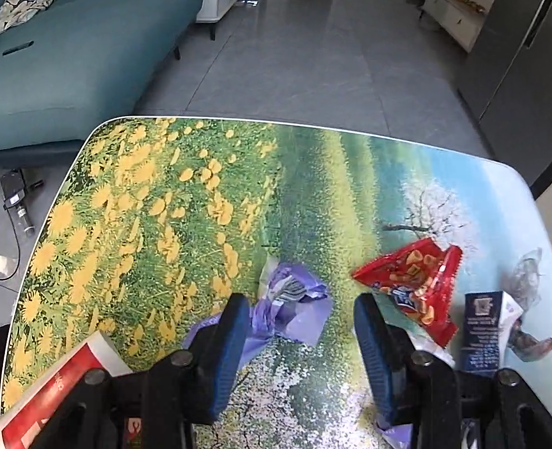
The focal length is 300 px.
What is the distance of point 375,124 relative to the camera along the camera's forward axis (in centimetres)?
111.8

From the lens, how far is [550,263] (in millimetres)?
254

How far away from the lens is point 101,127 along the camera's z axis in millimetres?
313

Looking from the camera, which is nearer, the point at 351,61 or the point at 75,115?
the point at 75,115

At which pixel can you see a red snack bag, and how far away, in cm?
[414,284], 19.7 cm

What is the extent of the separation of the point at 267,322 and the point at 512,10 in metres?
1.630

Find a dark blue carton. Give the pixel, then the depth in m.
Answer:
[481, 328], 0.179 m

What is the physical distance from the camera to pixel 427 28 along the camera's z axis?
87.94 inches

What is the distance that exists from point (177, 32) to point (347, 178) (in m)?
1.002

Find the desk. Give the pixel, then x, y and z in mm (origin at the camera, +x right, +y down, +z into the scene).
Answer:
(149,205), at (-116, -17, 259)

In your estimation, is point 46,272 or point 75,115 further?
point 75,115

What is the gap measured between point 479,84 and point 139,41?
1525 millimetres

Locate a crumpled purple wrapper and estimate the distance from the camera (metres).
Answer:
[294, 308], 0.174 metres

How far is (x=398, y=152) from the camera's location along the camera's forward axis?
12.67 inches

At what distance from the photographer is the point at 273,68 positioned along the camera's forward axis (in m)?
1.296

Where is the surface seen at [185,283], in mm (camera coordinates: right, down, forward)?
(-70, 45, 223)

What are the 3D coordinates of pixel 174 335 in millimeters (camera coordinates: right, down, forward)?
(-74, 79, 201)

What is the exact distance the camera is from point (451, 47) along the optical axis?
6.525 ft

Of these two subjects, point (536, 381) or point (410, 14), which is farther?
point (410, 14)

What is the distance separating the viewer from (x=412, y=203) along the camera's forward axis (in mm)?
283

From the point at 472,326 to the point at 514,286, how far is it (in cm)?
9.9
